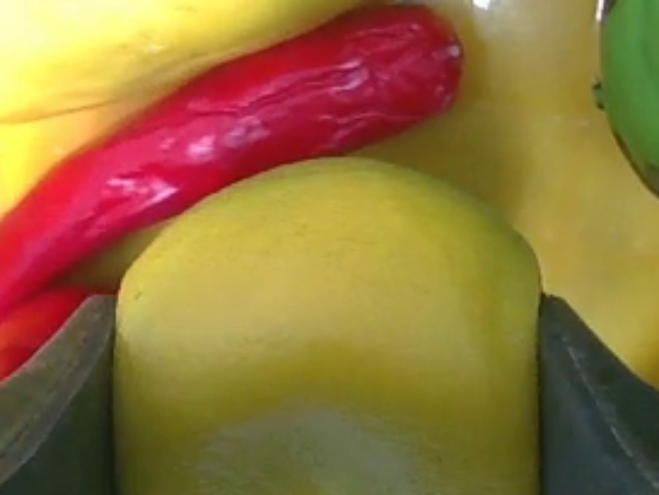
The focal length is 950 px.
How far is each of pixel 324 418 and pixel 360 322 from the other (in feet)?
0.042

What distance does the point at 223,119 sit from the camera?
0.573 ft

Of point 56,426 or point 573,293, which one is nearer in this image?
point 56,426

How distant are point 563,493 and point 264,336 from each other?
4.1 cm

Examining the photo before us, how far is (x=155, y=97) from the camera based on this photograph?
18.9cm

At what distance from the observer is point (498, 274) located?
0.128 meters

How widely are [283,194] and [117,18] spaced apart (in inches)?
1.68

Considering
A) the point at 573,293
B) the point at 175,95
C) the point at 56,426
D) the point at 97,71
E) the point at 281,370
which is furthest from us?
the point at 573,293

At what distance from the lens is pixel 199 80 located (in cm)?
17.7

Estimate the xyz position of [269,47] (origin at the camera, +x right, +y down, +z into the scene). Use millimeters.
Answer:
(-11, -36, 171)

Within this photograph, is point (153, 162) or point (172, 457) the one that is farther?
point (153, 162)

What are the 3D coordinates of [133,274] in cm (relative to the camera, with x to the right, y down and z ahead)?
(-2.7, 0.4, 13.4)

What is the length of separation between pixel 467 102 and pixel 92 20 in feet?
0.259

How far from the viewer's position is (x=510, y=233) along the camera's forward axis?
13.7 cm

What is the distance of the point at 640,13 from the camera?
0.125 meters

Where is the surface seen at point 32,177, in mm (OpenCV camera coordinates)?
(-68, -16, 219)

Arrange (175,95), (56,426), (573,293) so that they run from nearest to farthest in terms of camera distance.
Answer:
(56,426) < (175,95) < (573,293)

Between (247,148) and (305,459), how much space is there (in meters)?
0.073

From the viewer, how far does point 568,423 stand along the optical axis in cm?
10.7

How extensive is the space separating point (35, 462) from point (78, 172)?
0.349ft

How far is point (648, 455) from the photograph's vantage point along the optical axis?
3.33 inches

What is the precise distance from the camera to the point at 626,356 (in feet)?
0.660

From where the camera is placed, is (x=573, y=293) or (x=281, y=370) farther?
(x=573, y=293)
